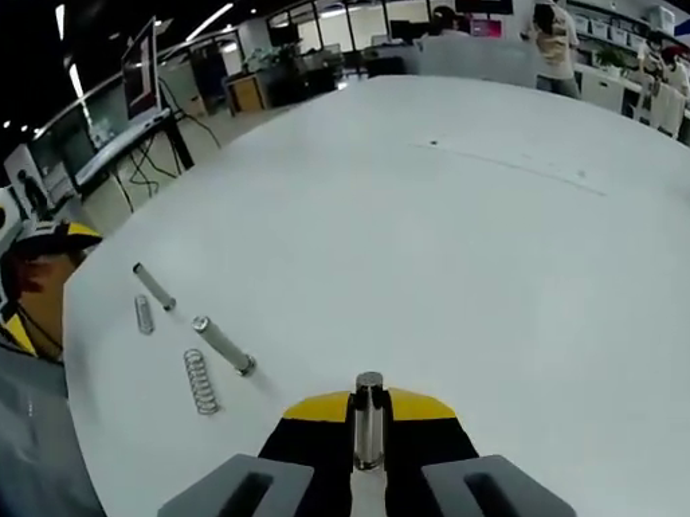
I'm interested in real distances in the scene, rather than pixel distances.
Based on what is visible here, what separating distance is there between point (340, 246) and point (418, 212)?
8.3cm

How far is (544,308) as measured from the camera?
163mm

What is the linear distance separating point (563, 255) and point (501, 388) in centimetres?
13.5

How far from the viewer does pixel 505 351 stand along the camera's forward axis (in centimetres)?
15.0

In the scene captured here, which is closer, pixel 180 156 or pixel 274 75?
pixel 180 156

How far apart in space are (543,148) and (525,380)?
0.364m

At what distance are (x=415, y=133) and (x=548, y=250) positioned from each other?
0.306 metres

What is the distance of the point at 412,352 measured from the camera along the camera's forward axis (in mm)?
167

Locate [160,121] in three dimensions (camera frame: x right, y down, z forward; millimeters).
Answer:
(-428, -318, 499)

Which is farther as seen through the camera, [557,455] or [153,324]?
[153,324]

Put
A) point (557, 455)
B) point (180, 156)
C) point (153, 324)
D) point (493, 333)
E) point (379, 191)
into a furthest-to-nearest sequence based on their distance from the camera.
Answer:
point (180, 156), point (379, 191), point (153, 324), point (493, 333), point (557, 455)

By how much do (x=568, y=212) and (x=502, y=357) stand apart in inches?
7.45

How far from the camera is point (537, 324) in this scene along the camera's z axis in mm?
156

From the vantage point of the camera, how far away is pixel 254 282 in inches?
9.67

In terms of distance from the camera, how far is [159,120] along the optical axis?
486 mm

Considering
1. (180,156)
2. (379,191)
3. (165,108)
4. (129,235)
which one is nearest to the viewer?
(379,191)

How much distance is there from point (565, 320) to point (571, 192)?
0.188m

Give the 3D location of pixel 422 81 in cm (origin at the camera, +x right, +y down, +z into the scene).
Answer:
(24.7, -59.0, 78.6)

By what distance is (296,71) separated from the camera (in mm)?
4225

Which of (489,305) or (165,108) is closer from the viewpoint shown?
(489,305)

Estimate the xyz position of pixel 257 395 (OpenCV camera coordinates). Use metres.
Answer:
(-0.059, 0.089, 0.166)

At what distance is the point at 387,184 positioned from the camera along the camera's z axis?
0.319m

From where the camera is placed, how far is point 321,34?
428.3 cm
